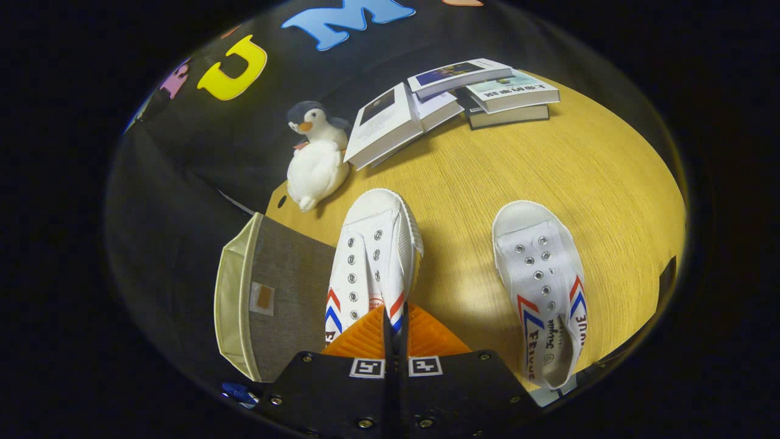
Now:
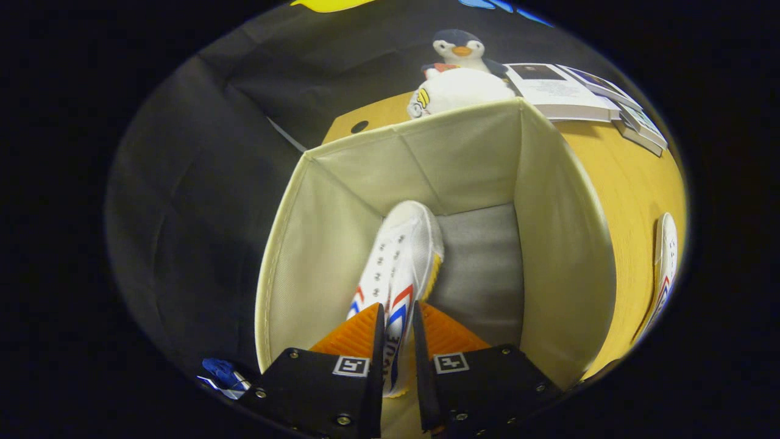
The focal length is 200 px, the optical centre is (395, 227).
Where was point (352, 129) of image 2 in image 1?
[278, 204]
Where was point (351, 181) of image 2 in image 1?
[244, 254]
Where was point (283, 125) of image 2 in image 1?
[238, 200]
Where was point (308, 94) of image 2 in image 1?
[246, 174]
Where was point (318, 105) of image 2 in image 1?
[256, 181]
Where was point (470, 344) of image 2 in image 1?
on the gripper
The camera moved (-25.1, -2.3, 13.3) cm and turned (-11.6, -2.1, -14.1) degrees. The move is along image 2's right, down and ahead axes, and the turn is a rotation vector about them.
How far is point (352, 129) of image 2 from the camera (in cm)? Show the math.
In image 1: (278, 204)
Lens distortion: too large to triangulate
Depth ≈ 51.4 cm
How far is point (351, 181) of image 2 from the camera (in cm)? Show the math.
In image 1: (244, 254)
Lens distortion: too large to triangulate
Depth ≈ 20.0 cm
